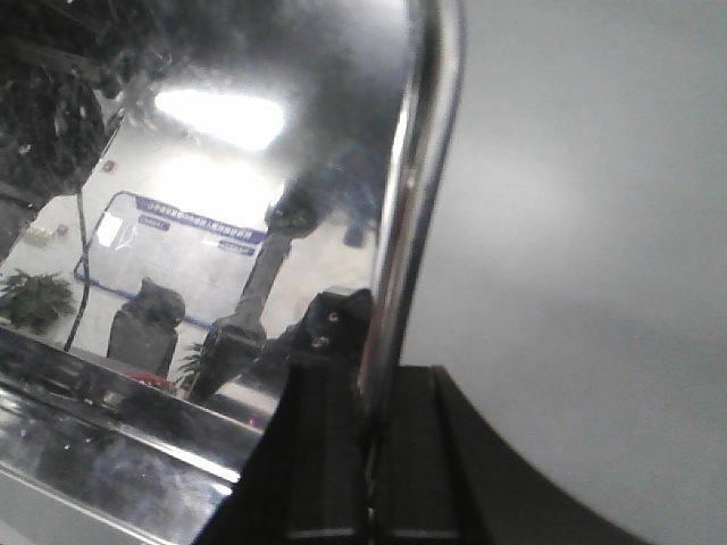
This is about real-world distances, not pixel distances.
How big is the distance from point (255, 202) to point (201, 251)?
28 mm

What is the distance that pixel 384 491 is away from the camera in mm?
81

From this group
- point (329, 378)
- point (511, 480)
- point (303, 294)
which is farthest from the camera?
point (303, 294)

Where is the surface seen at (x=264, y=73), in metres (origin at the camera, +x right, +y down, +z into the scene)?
(-0.036, -0.067, 0.207)

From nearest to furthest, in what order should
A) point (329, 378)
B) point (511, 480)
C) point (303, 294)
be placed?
point (511, 480)
point (329, 378)
point (303, 294)

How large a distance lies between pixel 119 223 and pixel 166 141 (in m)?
0.036

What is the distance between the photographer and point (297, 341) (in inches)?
8.05

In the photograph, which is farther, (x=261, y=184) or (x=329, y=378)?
(x=261, y=184)

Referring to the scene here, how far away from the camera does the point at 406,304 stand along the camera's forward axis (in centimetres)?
17.2

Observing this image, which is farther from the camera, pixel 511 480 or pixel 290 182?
pixel 290 182

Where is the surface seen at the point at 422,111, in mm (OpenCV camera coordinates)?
(18, -43, 170)

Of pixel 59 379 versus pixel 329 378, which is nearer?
pixel 329 378

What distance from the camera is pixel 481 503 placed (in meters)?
0.069

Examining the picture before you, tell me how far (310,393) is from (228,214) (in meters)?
0.122

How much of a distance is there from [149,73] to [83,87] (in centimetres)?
3.0

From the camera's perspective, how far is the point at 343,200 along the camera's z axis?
0.667ft

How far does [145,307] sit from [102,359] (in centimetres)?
3.1

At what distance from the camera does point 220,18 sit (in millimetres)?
214

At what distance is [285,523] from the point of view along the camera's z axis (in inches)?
2.87

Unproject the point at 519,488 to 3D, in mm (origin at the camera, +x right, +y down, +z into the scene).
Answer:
(20, 30, 73)

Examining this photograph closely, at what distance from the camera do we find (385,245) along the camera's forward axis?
20.2 centimetres

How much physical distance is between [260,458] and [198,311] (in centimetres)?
13.0

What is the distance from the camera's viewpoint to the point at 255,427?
0.216 metres
